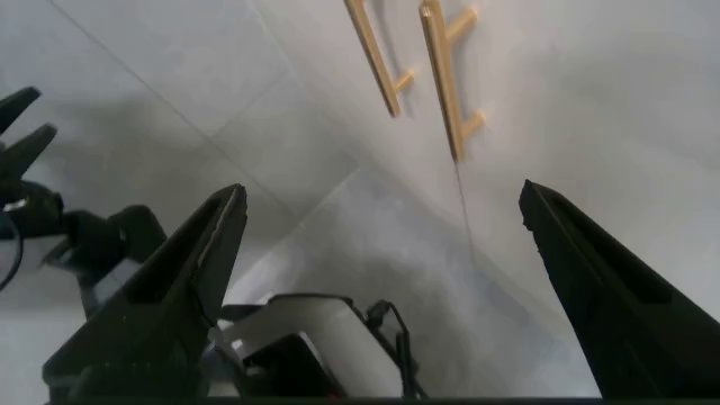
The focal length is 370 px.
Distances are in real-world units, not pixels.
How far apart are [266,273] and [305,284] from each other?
133 mm

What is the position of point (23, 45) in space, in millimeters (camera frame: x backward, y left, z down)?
(-491, 450, -207)

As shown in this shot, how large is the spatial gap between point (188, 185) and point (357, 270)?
427mm

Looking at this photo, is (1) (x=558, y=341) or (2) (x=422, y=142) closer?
(2) (x=422, y=142)

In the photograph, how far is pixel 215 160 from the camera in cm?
76.1

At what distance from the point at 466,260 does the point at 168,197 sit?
650 mm

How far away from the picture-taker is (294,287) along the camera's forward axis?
37.39 inches

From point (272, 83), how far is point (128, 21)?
252 millimetres

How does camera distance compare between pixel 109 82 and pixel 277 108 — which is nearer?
pixel 109 82

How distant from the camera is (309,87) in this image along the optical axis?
0.716 meters

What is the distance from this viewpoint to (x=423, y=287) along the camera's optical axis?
2.711 ft

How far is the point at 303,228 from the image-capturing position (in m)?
1.006

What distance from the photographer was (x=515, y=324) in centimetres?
73.0

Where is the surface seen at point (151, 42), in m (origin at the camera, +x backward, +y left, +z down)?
(-0.564, 0.320, -0.244)

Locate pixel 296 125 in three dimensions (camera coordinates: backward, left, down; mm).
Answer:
(-815, 138, -165)

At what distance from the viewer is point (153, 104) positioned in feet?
2.053

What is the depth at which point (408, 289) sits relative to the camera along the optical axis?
836mm

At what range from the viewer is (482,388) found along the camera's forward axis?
2.312 feet

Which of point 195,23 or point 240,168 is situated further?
point 240,168

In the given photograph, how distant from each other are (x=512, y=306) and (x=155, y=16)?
0.812 metres

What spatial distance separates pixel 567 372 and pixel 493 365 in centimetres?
12.8
